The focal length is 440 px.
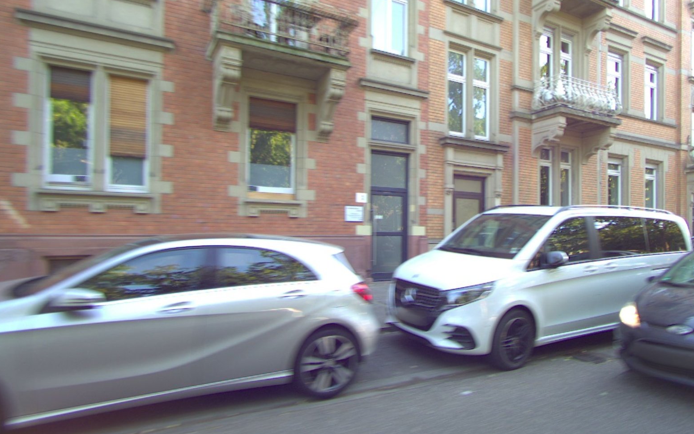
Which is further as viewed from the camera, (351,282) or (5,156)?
(5,156)

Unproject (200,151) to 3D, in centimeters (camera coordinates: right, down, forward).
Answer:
(-291, -125, 907)

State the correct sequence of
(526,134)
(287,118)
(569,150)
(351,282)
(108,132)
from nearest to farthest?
(351,282)
(108,132)
(287,118)
(526,134)
(569,150)

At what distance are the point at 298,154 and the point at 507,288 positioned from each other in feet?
20.5

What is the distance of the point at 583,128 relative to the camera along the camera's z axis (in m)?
13.8

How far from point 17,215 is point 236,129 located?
13.0ft

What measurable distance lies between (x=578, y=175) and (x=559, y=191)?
31.8 inches

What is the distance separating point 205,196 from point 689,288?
26.3ft

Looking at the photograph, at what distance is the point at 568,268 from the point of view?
17.5 feet

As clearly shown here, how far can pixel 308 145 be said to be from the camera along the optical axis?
10039 millimetres

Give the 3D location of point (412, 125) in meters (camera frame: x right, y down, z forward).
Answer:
(1.71, -2.26, 11.30)

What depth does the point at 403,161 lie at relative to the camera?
11.5 m

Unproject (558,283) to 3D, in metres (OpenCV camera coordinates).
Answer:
(2.60, 0.78, 5.22)

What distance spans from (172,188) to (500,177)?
8.77 meters

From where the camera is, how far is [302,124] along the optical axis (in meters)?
10.0

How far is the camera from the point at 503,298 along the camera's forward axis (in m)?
4.78

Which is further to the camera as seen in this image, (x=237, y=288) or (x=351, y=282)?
(x=351, y=282)

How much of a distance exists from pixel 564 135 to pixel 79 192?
13064mm

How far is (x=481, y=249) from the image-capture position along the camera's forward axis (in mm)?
5440

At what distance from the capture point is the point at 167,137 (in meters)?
8.78

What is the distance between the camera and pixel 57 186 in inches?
316

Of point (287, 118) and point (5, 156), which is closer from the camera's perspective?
point (5, 156)

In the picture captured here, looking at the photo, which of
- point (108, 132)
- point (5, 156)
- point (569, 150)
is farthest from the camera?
point (569, 150)
